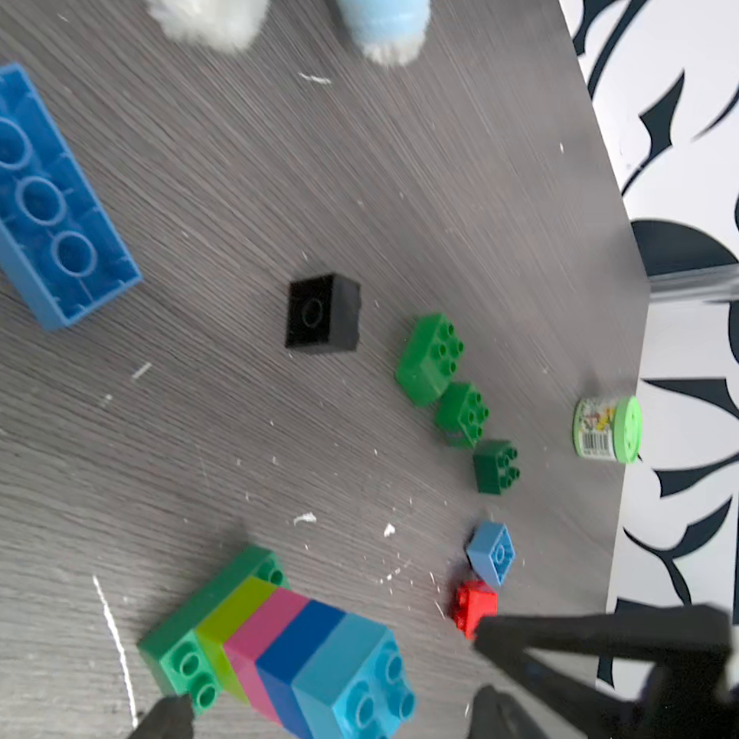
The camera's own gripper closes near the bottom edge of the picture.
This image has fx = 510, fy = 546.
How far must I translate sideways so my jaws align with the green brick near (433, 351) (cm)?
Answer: right by 6.6
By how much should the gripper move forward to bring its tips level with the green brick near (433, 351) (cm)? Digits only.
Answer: 24.4
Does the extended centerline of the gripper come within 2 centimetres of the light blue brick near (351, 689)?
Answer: Nope
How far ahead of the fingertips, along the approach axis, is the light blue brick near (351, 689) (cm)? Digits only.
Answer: 4.6
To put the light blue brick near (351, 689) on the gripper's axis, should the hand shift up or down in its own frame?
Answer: down
